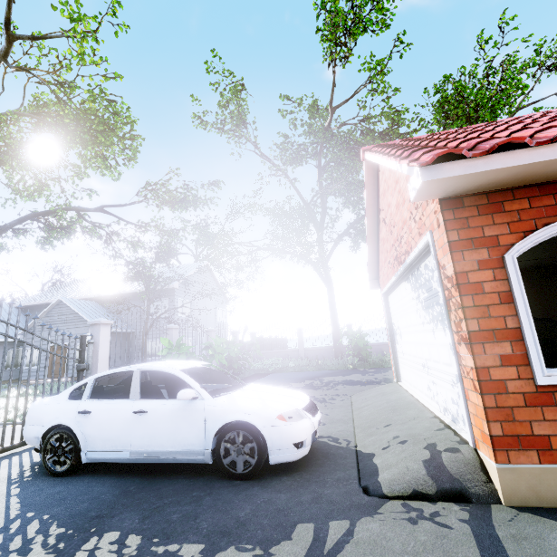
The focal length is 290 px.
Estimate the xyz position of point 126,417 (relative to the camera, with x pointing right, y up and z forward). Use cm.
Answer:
(-214, -196, 410)

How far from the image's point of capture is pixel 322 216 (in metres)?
19.5

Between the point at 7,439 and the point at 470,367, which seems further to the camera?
the point at 7,439

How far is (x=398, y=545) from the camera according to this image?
2299mm

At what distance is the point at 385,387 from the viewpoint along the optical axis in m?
7.78

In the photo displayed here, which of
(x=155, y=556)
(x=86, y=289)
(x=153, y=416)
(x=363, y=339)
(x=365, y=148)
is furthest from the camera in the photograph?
(x=86, y=289)

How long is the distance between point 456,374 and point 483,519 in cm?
133

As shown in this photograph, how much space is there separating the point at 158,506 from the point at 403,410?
4127 millimetres

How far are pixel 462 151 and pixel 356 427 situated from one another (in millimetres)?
4760

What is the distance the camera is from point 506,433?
280cm

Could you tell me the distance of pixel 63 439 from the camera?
168 inches

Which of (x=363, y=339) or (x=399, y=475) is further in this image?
(x=363, y=339)

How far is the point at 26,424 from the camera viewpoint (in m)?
4.54

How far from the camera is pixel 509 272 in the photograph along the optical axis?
303 centimetres

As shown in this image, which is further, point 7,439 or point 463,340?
point 7,439

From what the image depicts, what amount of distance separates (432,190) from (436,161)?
0.79 m

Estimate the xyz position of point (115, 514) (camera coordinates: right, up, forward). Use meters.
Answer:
(-1.70, -2.47, 3.06)

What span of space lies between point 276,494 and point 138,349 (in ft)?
70.1

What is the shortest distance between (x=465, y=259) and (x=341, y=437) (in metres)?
3.51

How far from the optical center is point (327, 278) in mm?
19170

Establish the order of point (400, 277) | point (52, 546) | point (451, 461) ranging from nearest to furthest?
point (52, 546) → point (451, 461) → point (400, 277)

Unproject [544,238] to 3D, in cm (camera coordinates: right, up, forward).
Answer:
(283, 42, 306)

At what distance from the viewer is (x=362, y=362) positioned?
1679 cm
